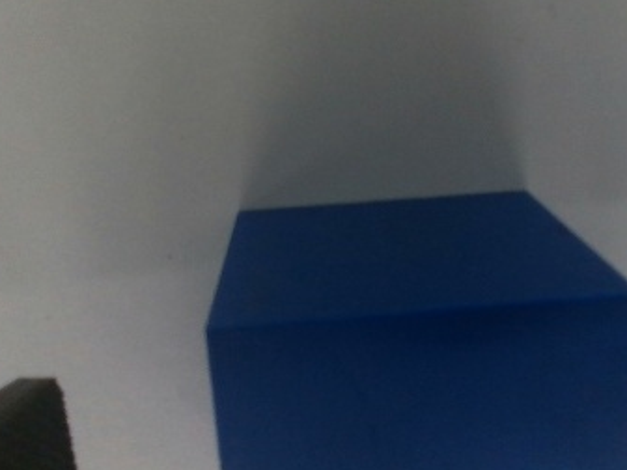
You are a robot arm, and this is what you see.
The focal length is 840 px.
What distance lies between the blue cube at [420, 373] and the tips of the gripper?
1.5 centimeters
